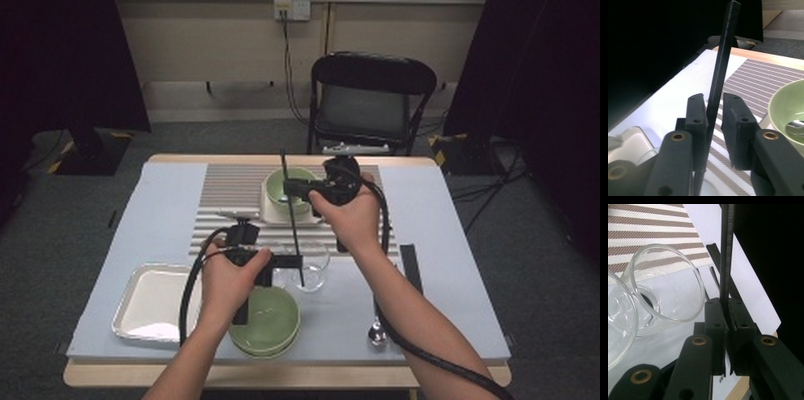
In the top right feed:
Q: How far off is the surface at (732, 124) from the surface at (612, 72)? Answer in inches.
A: 42.5 inches.
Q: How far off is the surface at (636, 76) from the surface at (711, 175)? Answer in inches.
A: 39.4 inches.
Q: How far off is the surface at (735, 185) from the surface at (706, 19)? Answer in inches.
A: 60.7 inches.
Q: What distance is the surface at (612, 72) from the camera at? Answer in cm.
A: 99.9 centimetres.
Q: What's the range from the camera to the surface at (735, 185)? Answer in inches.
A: 10.8 inches.
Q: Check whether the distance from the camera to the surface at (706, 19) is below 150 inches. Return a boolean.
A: True
